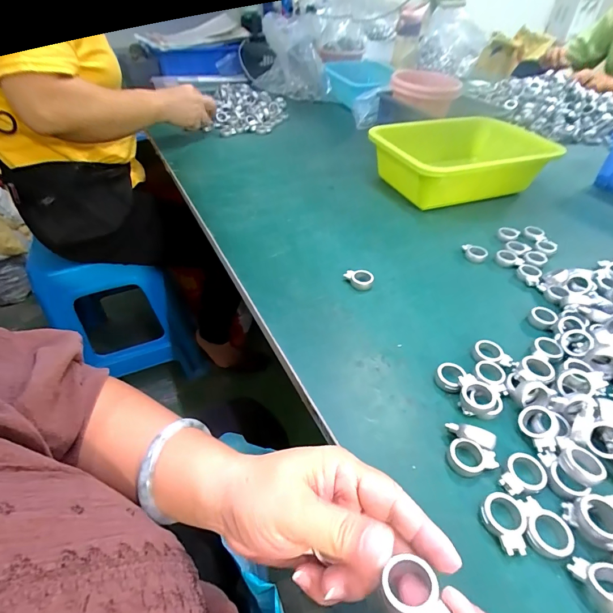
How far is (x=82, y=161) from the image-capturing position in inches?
25.49

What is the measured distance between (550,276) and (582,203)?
280 mm

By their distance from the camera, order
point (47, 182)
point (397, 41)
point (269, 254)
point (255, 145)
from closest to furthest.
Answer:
point (269, 254), point (47, 182), point (255, 145), point (397, 41)

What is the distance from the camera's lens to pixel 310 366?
12.76 inches

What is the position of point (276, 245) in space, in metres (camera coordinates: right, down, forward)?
(-0.039, -0.080, 0.457)

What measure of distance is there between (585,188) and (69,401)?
0.810m

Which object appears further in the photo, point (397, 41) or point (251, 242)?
point (397, 41)

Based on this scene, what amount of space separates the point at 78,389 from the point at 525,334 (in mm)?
407

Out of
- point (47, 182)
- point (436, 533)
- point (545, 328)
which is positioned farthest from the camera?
point (47, 182)

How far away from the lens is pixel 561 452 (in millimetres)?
256

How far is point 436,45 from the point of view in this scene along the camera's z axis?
1219 mm

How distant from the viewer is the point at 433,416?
293mm

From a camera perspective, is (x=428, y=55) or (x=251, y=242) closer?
(x=251, y=242)

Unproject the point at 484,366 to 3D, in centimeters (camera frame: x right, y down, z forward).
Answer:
(16.2, 5.4, 32.0)

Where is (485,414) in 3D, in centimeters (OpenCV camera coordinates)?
(14.4, 8.8, 28.4)

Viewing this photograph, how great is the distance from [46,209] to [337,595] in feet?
2.491

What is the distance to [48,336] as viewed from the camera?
0.294 m

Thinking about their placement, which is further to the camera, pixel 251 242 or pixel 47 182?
pixel 47 182

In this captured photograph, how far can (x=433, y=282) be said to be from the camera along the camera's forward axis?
42.9 centimetres

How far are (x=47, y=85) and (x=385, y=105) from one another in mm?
693

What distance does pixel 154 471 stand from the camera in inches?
9.03

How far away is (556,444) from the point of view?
0.856ft

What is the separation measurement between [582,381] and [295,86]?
1.131m
